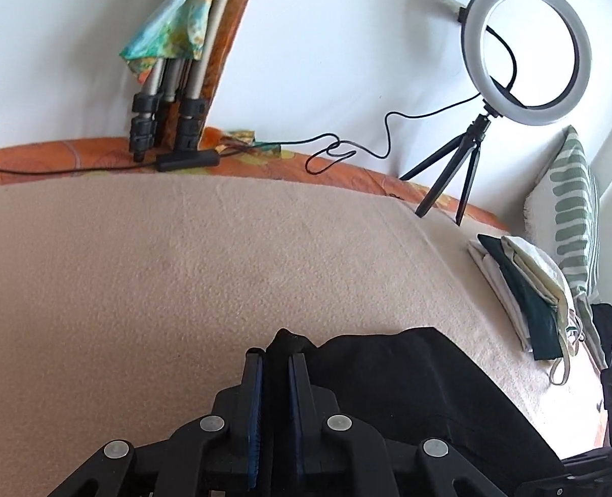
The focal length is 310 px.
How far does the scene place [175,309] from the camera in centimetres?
18.4

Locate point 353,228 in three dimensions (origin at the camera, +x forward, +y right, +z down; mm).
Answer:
(340, 52, -22)

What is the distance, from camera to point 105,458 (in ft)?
0.17

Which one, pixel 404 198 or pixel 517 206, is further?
pixel 517 206

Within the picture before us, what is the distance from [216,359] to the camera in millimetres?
171

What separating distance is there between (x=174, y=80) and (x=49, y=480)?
334mm

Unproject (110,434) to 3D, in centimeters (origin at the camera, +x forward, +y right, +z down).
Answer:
(11.2, -9.8, 9.2)

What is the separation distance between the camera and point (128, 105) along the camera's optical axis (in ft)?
0.97

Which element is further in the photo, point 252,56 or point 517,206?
point 517,206

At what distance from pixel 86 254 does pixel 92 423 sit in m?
0.12

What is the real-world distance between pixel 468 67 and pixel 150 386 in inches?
19.98

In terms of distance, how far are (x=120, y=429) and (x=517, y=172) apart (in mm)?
959

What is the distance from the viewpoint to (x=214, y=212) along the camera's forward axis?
27.0 cm

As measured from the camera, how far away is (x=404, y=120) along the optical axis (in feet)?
1.55

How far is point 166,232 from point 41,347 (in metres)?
0.13

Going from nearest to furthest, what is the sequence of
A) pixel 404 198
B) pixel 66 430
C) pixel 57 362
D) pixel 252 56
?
1. pixel 66 430
2. pixel 57 362
3. pixel 252 56
4. pixel 404 198

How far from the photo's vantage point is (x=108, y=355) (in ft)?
0.47

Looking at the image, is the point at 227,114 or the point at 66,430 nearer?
the point at 66,430

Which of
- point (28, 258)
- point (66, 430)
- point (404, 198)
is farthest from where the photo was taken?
point (404, 198)

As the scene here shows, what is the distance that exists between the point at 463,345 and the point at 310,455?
26.4cm

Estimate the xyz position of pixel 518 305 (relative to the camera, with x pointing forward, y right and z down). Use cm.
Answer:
(35.0, 29.6, 6.9)

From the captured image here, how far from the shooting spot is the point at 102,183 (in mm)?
243

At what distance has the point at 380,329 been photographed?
0.24 meters
